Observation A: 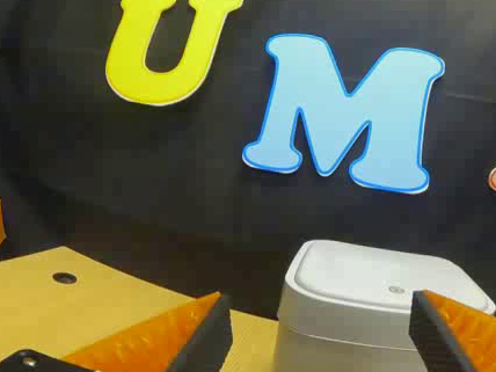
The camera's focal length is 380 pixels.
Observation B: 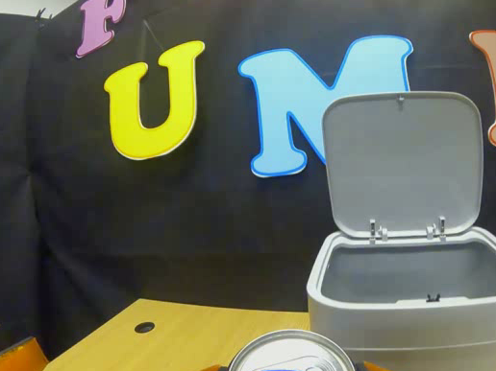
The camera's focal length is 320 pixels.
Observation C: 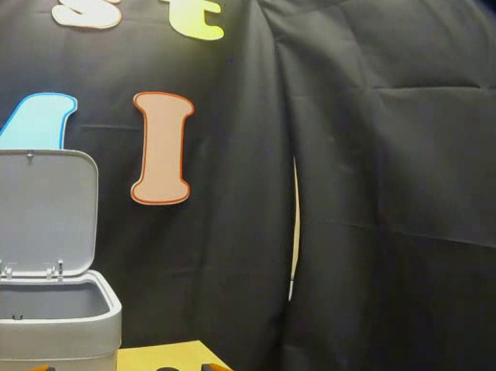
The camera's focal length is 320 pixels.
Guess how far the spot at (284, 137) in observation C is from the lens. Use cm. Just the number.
82.8
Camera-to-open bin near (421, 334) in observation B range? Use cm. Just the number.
14.2
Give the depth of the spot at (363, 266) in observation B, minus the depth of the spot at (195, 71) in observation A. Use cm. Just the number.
-31.1
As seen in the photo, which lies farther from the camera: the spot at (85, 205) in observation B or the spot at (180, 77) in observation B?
spot at (85, 205) in observation B
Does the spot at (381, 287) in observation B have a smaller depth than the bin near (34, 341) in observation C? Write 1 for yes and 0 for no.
0
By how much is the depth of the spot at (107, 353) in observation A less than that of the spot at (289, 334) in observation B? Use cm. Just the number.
2.1
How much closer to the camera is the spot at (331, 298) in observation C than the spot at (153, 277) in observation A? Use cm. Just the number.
10.9
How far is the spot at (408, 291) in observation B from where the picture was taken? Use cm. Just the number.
35.5
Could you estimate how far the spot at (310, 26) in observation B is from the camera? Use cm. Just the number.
54.2
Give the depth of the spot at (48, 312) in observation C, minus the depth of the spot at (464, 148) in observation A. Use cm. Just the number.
-24.8
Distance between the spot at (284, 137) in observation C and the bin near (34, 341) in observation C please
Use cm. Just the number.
77.4
